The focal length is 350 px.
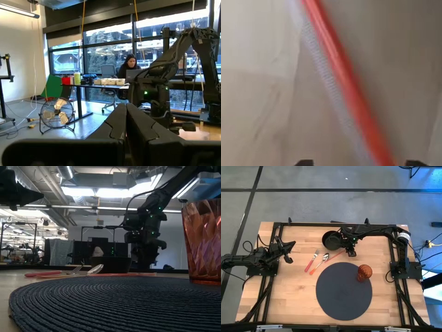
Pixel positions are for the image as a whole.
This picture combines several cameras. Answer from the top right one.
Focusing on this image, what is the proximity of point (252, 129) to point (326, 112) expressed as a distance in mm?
29

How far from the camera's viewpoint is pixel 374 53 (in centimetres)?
12.6

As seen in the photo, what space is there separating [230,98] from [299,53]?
0.031 m

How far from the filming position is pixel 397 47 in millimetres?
126

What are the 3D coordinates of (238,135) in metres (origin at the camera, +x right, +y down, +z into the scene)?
(-0.035, 0.020, 0.130)

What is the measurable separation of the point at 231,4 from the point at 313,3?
31mm

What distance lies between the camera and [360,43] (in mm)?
127

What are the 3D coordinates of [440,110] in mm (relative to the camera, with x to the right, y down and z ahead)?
(39, 10, 126)

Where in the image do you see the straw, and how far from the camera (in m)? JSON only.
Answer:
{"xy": [343, 89], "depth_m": 0.127}

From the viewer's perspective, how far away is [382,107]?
0.127 m

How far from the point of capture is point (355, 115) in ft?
0.417

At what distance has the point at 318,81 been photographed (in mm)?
128

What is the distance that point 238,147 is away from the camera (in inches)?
5.10

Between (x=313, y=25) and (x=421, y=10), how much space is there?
39mm

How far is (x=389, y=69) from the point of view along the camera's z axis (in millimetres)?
126
